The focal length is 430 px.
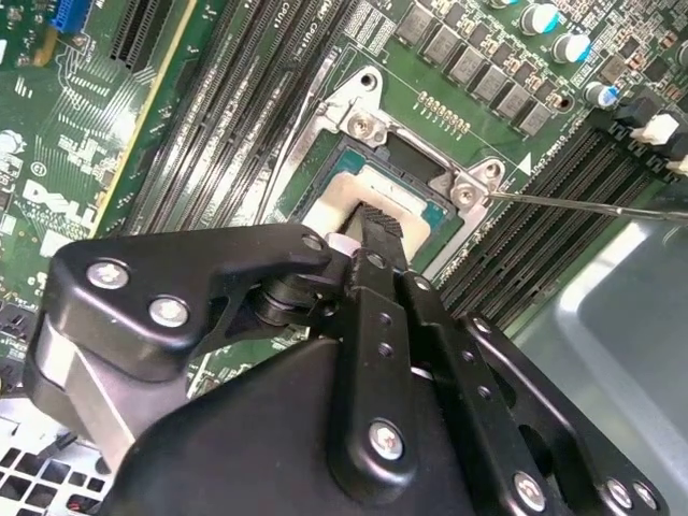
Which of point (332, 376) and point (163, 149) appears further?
point (163, 149)

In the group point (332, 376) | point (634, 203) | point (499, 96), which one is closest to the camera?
point (332, 376)

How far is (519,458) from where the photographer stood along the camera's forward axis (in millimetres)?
74

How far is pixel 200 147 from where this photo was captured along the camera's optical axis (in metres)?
0.149

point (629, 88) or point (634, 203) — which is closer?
point (629, 88)

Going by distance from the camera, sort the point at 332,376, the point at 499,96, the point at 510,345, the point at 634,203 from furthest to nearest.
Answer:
the point at 634,203 > the point at 499,96 > the point at 510,345 > the point at 332,376

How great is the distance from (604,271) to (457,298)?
6.2 centimetres

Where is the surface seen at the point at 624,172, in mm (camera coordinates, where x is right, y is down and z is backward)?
(107, -31, -159)

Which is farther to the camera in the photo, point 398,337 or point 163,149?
point 163,149

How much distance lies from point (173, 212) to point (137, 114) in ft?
0.119

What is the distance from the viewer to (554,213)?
0.168 metres

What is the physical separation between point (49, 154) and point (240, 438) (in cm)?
14.1

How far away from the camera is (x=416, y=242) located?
16.4 centimetres

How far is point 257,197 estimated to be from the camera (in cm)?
15.9

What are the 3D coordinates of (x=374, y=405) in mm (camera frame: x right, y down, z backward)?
(5, 25, -69)

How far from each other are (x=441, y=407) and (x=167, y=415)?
0.175 ft

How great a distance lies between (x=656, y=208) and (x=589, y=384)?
75 mm

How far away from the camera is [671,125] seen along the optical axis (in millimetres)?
137

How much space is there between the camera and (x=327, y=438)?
0.221 ft

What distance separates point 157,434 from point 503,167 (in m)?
0.143

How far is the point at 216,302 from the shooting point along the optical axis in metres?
0.096

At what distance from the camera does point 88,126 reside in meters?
0.146

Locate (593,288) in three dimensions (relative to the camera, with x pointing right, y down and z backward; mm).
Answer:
(106, 14, -178)
